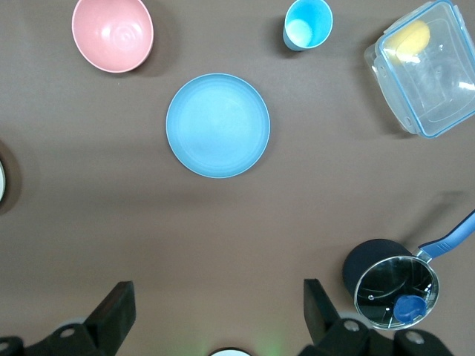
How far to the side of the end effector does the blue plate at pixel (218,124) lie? Left 2.6 cm
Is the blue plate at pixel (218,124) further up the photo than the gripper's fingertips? Yes
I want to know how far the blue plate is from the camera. 56.6 cm
